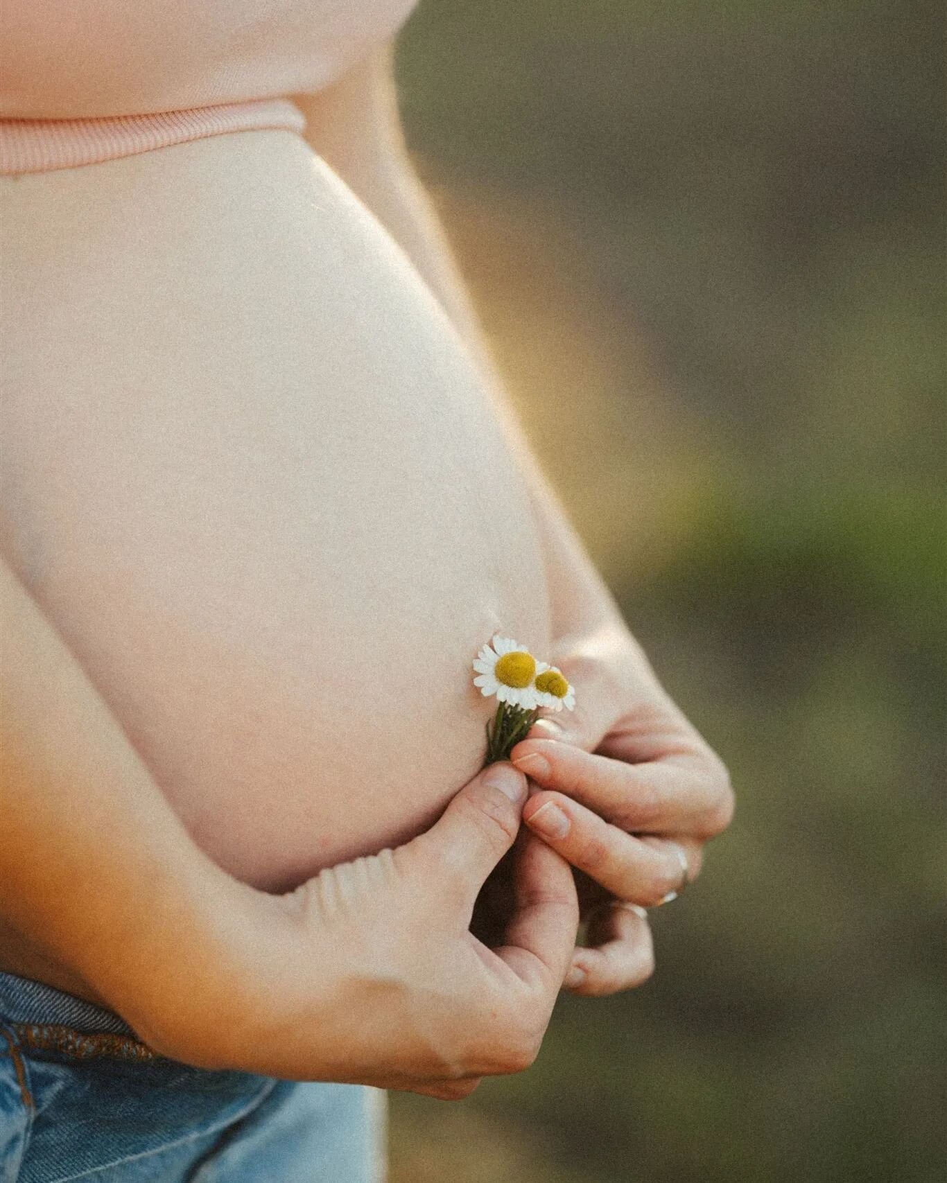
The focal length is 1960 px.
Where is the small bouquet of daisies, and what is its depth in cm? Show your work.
Location: (516, 692)
Edge pixels: (508, 759), (520, 645)
Span in pixels = sqrt((520 - 508)^2 + (759 - 645)^2) = 115 px
Actual span ≈ 3.5 cm
Depth = focal length * actual span / span in pixels = 1960 * 3.5 / 115 = 59.7 cm
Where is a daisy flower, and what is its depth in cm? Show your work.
Location: (509, 673)
Edge pixels: (484, 645), (538, 705)
Span in pixels = sqrt((538 - 484)^2 + (705 - 645)^2) = 81 px
Actual span ≈ 2.4 cm
Depth = focal length * actual span / span in pixels = 1960 * 2.4 / 81 = 58.1 cm
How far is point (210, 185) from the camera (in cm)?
59.1
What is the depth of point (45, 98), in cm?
56.0
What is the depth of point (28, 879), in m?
0.511
